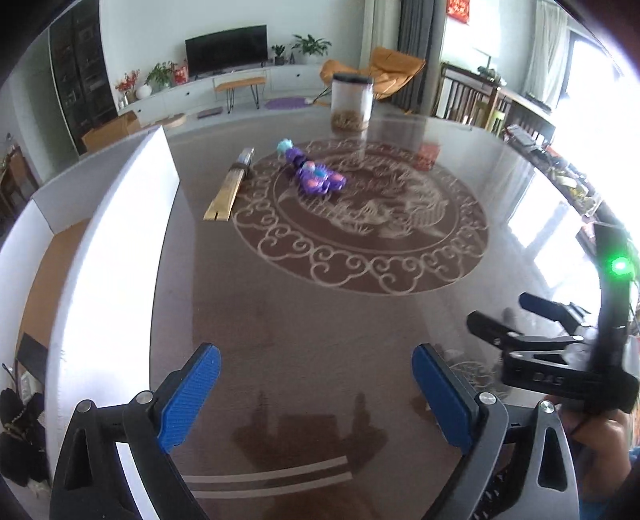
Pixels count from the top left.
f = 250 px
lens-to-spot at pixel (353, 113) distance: 428 mm
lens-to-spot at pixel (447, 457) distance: 138 mm
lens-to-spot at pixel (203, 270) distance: 240 mm
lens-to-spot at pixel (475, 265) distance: 251 mm
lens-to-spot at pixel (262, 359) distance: 190 mm
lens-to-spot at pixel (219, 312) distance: 213 mm
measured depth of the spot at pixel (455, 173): 378 mm
